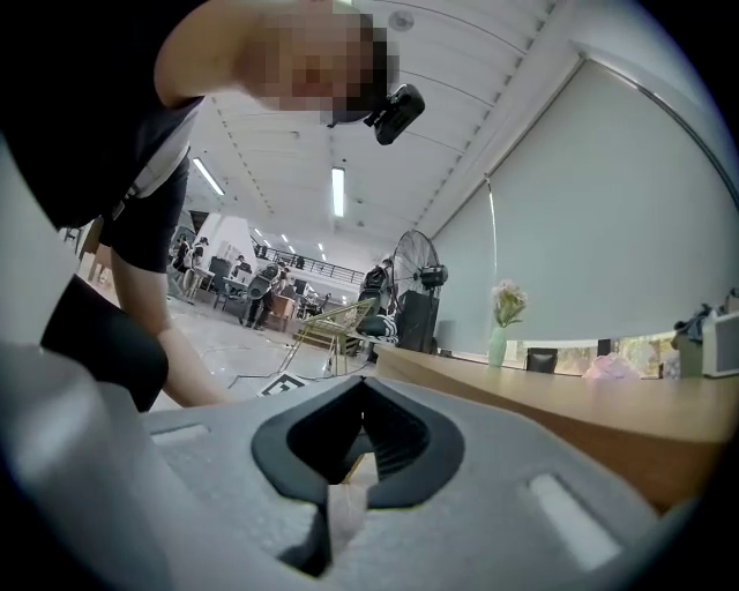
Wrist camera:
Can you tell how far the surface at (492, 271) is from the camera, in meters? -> roughly 1.36 meters
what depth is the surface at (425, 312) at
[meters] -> roughly 1.51 meters
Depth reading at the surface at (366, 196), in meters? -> roughly 2.70 meters
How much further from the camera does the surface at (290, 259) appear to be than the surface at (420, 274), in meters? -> roughly 3.00 meters
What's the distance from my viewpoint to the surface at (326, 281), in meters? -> roughly 4.04 meters
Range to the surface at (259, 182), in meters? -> roughly 2.61 meters
